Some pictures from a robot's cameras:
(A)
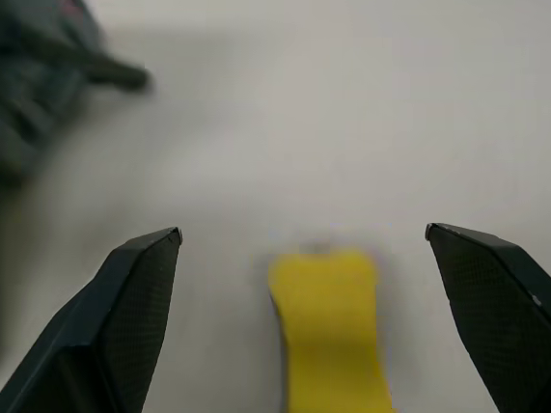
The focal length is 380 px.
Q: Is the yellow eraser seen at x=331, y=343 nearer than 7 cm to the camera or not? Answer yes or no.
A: No.
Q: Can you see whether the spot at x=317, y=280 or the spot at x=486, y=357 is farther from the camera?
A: The spot at x=317, y=280.
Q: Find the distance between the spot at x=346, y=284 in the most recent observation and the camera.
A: 13.1 cm.
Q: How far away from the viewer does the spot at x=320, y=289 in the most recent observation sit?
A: 13.1 cm.
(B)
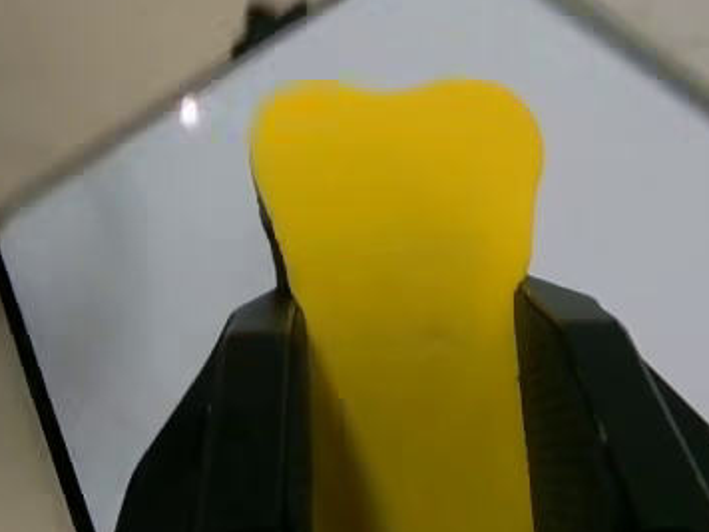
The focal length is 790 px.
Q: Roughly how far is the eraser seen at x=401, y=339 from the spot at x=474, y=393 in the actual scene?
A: 1.1 cm.
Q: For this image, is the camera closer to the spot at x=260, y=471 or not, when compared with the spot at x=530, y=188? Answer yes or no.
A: Yes.
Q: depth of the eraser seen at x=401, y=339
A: 9.4 cm.
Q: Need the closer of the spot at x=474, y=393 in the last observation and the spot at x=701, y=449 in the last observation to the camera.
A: The spot at x=701, y=449 in the last observation.
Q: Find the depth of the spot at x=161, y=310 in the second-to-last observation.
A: 8.7 cm.
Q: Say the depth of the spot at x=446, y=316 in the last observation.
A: 9.6 cm.
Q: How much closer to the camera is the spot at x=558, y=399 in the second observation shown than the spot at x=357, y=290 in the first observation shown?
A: 4.9 cm.
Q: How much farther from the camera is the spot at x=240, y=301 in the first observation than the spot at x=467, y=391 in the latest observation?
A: 4.2 cm.
